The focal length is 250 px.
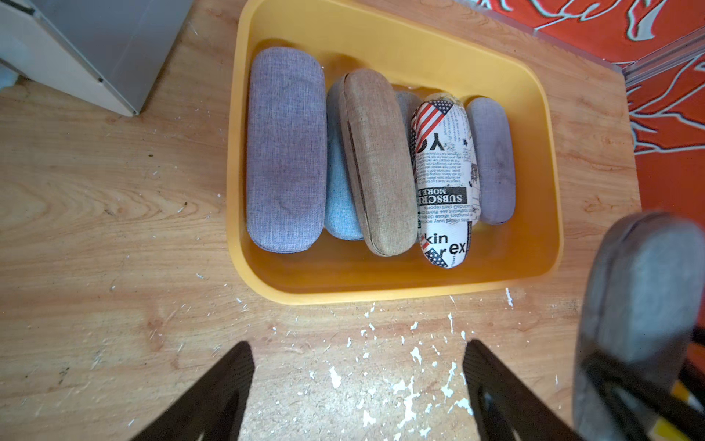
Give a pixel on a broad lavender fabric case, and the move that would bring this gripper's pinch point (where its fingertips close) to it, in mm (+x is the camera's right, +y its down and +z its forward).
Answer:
[285,153], offset (-55, -96, 101)

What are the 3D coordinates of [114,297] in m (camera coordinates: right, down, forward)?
(-0.196, 0.063, 0.201)

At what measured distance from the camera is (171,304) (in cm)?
21.3

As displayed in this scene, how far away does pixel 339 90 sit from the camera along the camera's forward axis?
21.8 centimetres

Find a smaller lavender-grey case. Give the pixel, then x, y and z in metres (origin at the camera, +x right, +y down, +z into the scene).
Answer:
(492,160), at (0.172, -0.063, 0.309)

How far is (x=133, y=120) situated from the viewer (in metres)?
0.219

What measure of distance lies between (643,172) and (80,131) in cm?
93.1

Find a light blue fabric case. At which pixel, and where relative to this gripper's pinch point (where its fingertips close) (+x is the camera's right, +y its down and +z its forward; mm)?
(338, 202), offset (-16, -61, 138)

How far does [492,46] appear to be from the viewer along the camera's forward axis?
1.287 feet

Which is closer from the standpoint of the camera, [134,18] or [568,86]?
[134,18]

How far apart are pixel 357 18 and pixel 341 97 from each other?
7.8 centimetres

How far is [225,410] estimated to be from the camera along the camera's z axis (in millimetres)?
82

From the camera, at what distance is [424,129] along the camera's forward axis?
0.245 m

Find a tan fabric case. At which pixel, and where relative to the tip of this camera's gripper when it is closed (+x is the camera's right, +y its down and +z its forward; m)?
(381, 164), offset (0.022, -0.091, 0.116)

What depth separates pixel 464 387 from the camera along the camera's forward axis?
0.988ft

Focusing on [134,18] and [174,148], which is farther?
[174,148]

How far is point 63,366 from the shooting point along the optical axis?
18.6 centimetres

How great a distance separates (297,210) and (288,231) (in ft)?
0.056

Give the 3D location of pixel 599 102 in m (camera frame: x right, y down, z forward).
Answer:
(0.476, -0.204, 0.478)

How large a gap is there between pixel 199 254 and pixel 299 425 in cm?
17.8

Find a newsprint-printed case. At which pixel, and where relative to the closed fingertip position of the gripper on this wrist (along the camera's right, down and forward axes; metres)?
(444, 179), offset (0.087, -0.082, 0.145)
